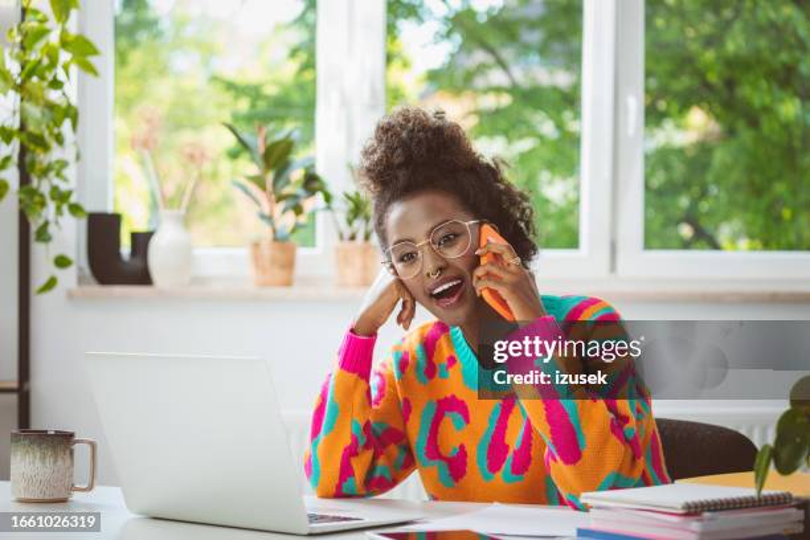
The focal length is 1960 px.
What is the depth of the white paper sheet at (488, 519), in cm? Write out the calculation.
Edges: (417, 524), (577, 531)
Physical size ≈ 21.8 cm
Apparent size = √((577 − 417)² + (531 − 524)²) = 160 px
Depth = focal length × physical size / apparent size = 1960 × 21.8 / 160 = 267.1 cm
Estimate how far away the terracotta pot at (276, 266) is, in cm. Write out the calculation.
Edges: (273, 240), (273, 287)
Physical size ≈ 10.0 cm
Apparent size = 287 − 240 = 47 px
Depth = focal length × physical size / apparent size = 1960 × 10.0 / 47 = 417.0 cm
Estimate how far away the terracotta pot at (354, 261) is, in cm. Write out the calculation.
Edges: (357, 241), (357, 287)
Physical size ≈ 9.9 cm
Apparent size = 287 − 241 = 46 px
Depth = focal length × physical size / apparent size = 1960 × 9.9 / 46 = 421.8 cm
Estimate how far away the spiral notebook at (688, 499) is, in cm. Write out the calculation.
Edges: (580, 499), (796, 499)
Physical size ≈ 26.9 cm
Apparent size = 796 − 580 = 216 px
Depth = focal length × physical size / apparent size = 1960 × 26.9 / 216 = 244.1 cm
